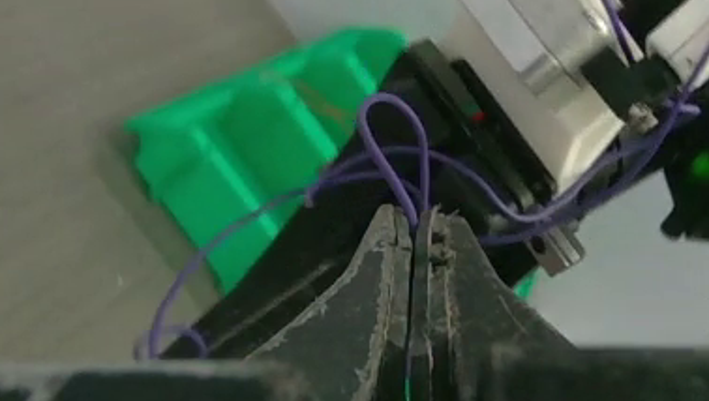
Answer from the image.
(1) What is the distance between the camera and point <381, 132>?
[A] 23 cm [B] 101 cm [C] 62 cm [D] 38 cm
Solution: [A] 23 cm
(2) how far away is point <679, 252> from the camera in this shot
[A] 54 cm [B] 85 cm [C] 34 cm [D] 135 cm
Solution: [B] 85 cm
(3) From where this photo was taken, how far away is point <190, 218>?
[A] 199 cm [B] 94 cm [C] 137 cm [D] 64 cm
Solution: [D] 64 cm
(4) how far is it point <475, 92> to point <190, 218>
[A] 44 cm [B] 29 cm
Solution: [A] 44 cm
(5) Depth estimate for point <623, 103>, please.
[A] 19 cm [B] 35 cm
Solution: [A] 19 cm
